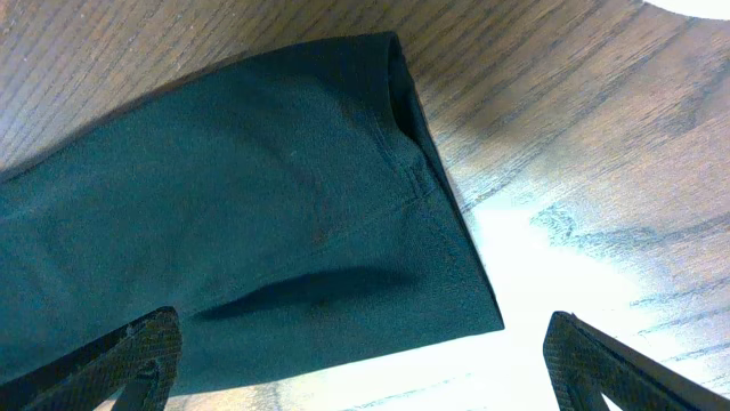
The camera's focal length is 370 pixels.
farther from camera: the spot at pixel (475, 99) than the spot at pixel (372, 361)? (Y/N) N
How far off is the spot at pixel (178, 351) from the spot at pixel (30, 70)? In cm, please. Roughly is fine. 15 cm
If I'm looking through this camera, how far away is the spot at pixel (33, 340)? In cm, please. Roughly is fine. 21 cm
